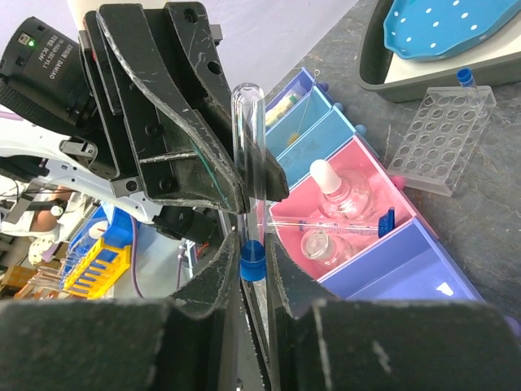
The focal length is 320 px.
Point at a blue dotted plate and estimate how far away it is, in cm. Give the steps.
Position in the image: (424, 30)
Endpoints: (384, 30), (497, 30)
Span in pixels = 497 - 384 = 113 px
True span ~ 15.9 cm
Distance from the camera = focal length * true span / span in pixels = 320 * 15.9 / 113 = 45.0 cm
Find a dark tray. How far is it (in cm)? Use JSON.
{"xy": [500, 71], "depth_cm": 36.2}
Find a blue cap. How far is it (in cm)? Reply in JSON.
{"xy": [252, 252], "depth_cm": 13.6}
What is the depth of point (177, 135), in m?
0.157
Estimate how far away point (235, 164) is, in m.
0.125
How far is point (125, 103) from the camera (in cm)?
16.1
